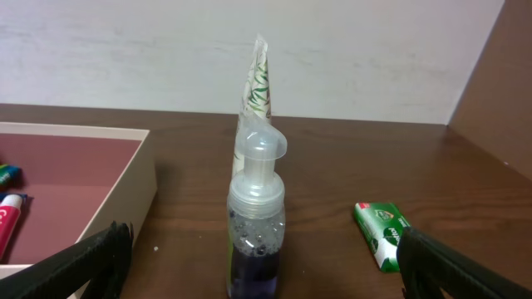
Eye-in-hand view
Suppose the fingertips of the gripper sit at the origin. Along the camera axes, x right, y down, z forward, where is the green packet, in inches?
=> [5.5, 2.0, 8.7]
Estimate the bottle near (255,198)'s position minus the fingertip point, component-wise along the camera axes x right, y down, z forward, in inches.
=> [-0.2, 0.0, 3.5]
